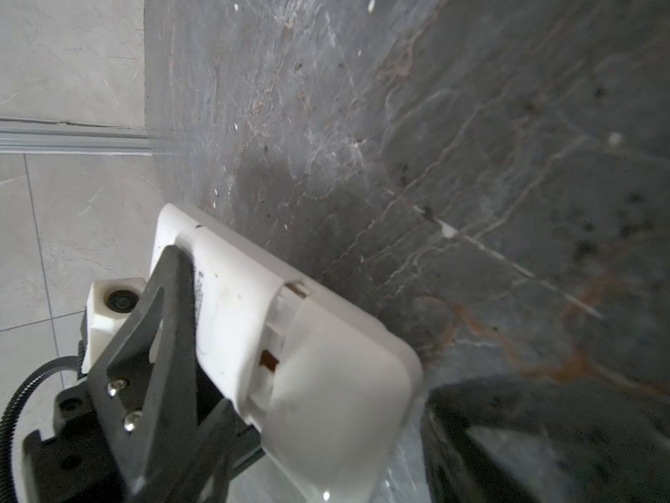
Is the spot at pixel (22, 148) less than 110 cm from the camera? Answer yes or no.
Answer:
yes
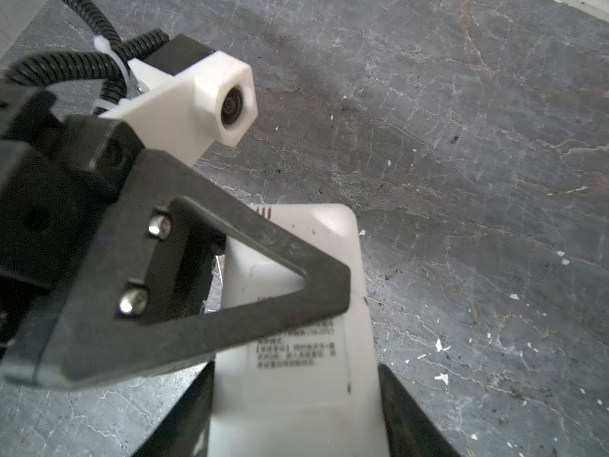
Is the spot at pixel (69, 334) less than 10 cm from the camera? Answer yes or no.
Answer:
yes
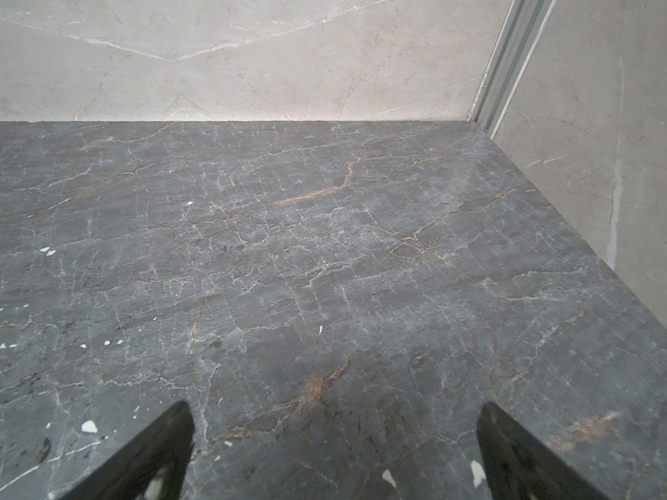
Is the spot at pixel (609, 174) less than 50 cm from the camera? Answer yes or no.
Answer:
yes
